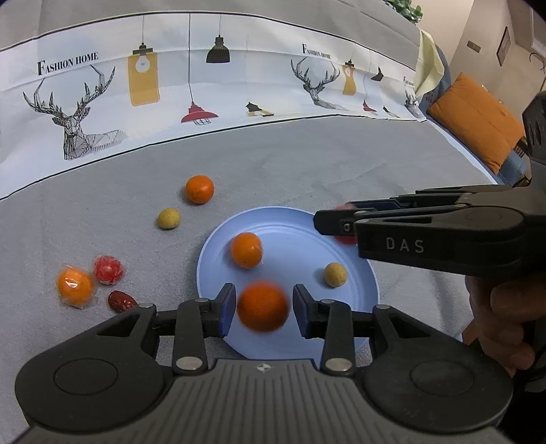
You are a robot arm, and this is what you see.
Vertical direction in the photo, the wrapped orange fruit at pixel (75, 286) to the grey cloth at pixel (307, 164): up.
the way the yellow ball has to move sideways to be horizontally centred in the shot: right.
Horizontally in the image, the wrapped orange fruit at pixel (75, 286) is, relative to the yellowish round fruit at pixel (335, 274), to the left.
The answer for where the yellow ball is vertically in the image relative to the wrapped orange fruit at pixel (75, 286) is up.
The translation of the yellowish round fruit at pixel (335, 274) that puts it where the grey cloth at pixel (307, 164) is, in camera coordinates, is 5 mm left, 168 mm up and 163 mm forward.
